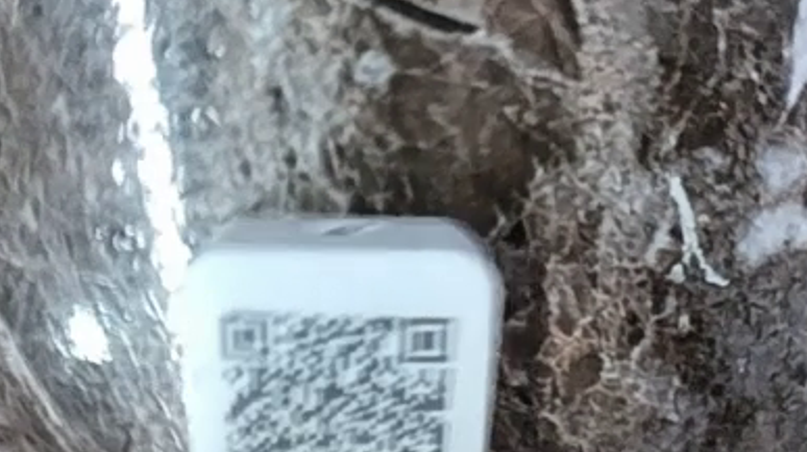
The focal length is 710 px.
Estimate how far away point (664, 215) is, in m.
0.091
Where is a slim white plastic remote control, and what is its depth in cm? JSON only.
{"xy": [338, 340], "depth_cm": 7.2}
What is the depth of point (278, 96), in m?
0.096
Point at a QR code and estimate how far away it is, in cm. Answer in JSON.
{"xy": [338, 398], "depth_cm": 7.2}
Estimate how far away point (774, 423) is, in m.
0.092
